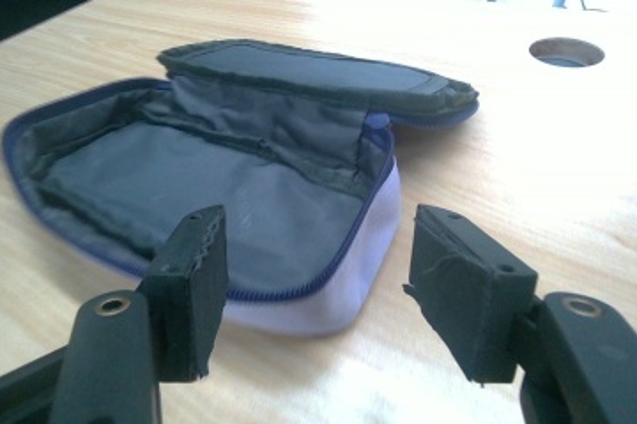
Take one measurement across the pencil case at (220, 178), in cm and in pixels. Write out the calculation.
Physical size ≈ 21.5 cm
Edge pixels: (3, 142), (399, 208)
Size in pixels = sqrt((399 - 3)^2 + (208 - 142)^2) = 401 px
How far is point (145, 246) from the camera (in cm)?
19.0
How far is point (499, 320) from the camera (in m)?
0.071
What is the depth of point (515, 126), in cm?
24.3
